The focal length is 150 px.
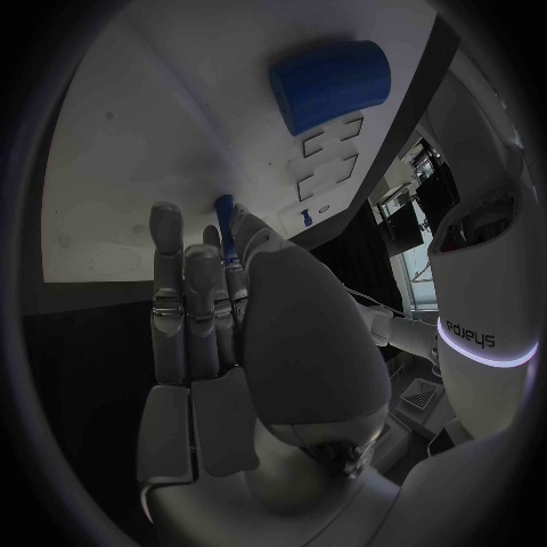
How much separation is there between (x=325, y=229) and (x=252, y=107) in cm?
43.5

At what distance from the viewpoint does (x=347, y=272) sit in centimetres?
133.4

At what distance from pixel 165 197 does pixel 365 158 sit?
23.0 cm

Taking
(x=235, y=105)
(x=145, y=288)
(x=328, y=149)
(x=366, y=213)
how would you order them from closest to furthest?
(x=235, y=105)
(x=328, y=149)
(x=145, y=288)
(x=366, y=213)

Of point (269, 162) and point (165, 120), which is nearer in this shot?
point (165, 120)

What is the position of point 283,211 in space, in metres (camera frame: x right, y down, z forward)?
(0.020, -0.071, 0.215)

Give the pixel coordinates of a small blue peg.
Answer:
[225, 212]

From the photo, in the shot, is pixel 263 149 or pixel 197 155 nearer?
pixel 197 155

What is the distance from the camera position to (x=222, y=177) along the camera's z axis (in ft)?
0.321

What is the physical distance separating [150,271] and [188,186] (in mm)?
162

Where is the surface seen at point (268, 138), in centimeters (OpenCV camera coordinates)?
(-0.1, -8.0, 9.8)

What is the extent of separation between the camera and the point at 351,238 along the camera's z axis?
1318mm

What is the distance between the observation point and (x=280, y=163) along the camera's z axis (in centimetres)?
12.8

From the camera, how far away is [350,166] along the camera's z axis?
133 millimetres

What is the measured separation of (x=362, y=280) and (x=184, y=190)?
153.7cm

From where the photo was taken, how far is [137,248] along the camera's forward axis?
12.8 centimetres

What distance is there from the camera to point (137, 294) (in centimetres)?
25.2

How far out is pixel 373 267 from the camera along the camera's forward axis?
4.170 feet
